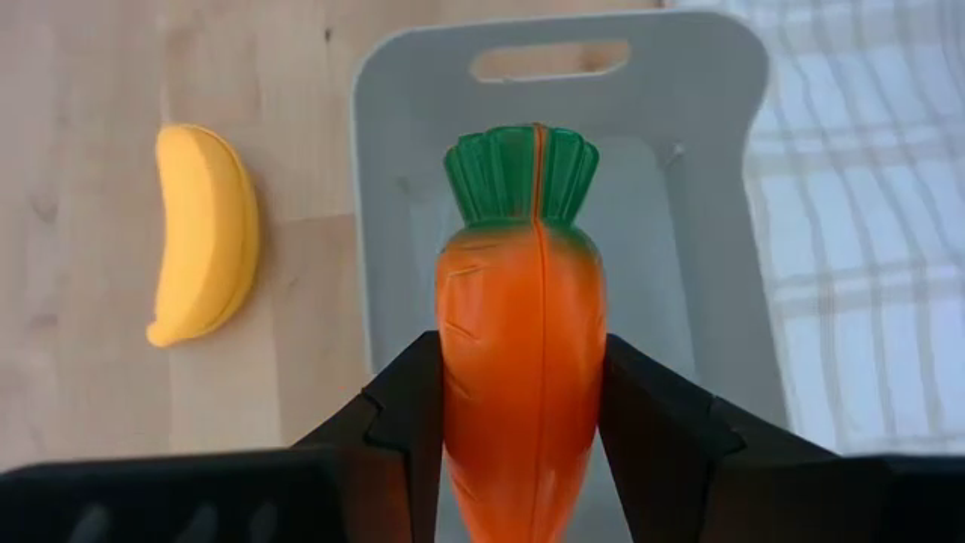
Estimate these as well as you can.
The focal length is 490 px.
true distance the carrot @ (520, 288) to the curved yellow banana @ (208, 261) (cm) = 16
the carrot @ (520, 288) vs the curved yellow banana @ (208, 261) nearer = carrot
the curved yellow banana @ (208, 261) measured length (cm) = 9
